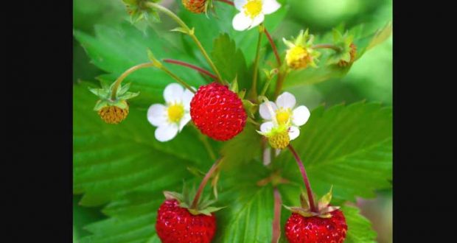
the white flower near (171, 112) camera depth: 262 mm
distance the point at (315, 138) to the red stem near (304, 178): 29 mm
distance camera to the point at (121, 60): 269 mm
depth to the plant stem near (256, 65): 248 mm
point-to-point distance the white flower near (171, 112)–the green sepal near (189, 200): 24 mm
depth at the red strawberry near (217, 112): 238 mm
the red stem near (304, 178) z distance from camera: 243 mm
